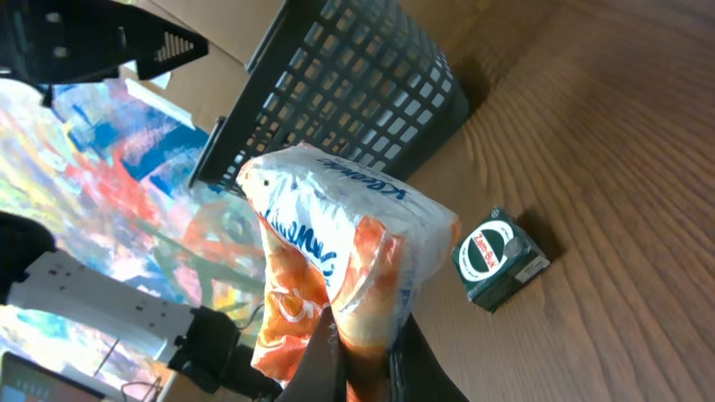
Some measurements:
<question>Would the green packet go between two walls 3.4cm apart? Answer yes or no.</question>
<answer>no</answer>
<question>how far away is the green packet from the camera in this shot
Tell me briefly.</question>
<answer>About 27.8cm from the camera.</answer>
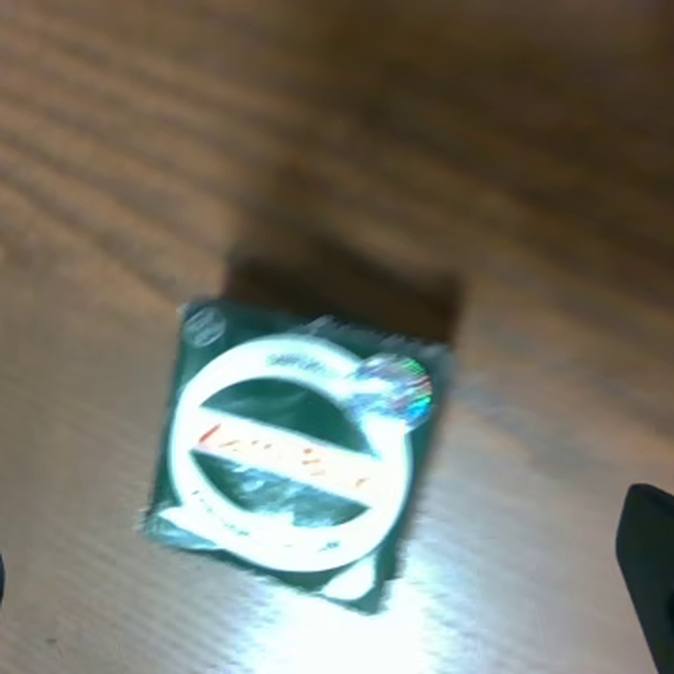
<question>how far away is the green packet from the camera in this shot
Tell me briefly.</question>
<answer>About 13.8cm from the camera.</answer>
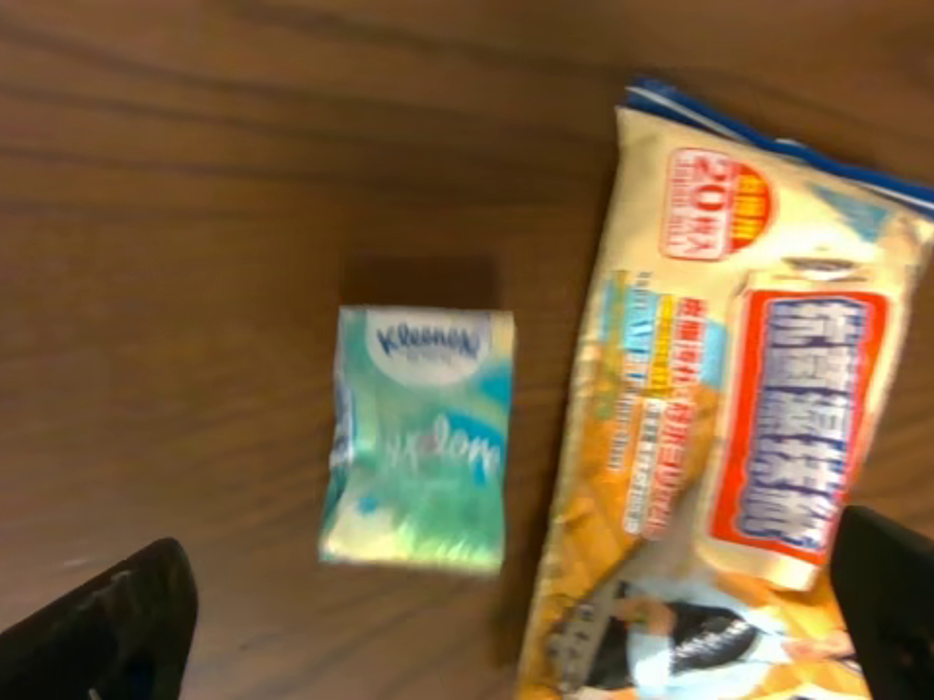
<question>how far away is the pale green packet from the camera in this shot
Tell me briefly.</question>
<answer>About 18.9cm from the camera.</answer>
